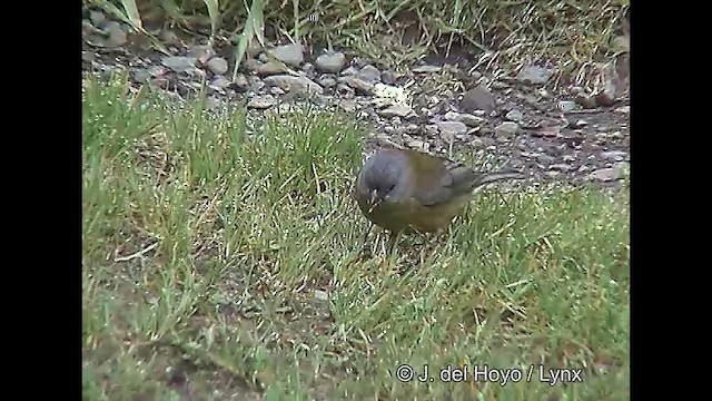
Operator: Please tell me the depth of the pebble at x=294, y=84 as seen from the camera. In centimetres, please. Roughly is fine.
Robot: About 131 cm from the camera.
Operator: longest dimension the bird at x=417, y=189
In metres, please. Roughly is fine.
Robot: I'd put the bird at x=417, y=189 at 0.14 m.
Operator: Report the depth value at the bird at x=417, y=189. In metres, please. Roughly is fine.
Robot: Around 1.29 m.
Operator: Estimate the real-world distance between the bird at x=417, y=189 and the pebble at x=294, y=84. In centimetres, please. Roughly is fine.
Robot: I get 14 cm.
